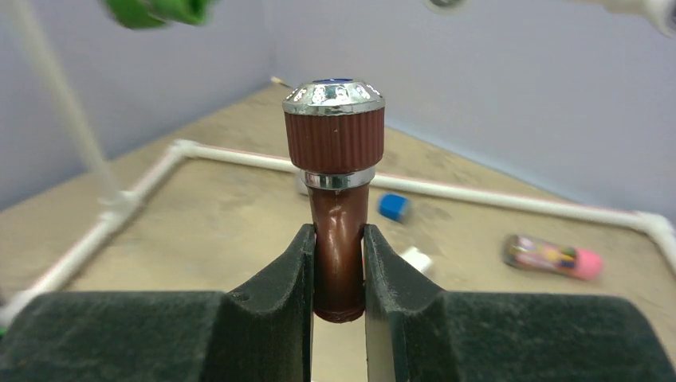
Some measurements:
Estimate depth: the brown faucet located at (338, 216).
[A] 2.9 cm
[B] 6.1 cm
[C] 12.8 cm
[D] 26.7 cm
[C] 12.8 cm
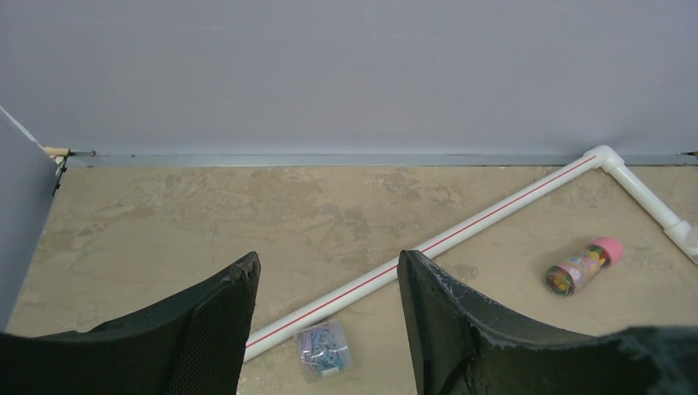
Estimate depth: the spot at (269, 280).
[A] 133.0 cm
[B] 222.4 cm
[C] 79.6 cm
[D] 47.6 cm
[D] 47.6 cm
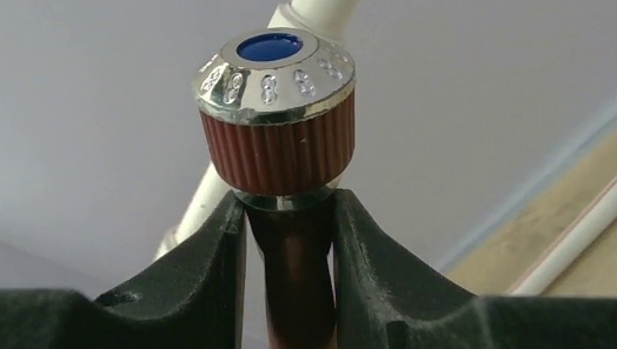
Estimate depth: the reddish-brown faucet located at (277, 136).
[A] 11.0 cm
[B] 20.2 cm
[A] 11.0 cm
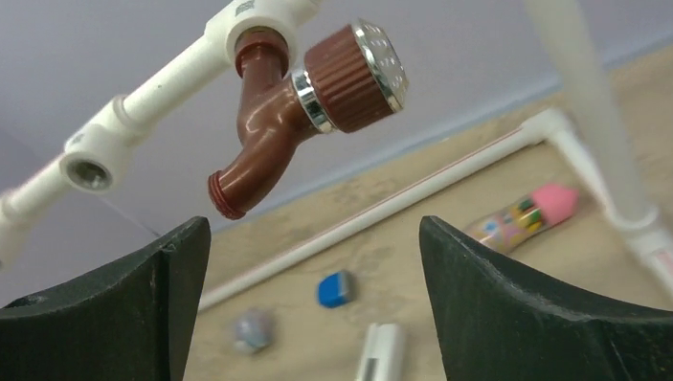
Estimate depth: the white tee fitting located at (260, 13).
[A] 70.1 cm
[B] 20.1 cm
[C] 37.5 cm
[B] 20.1 cm
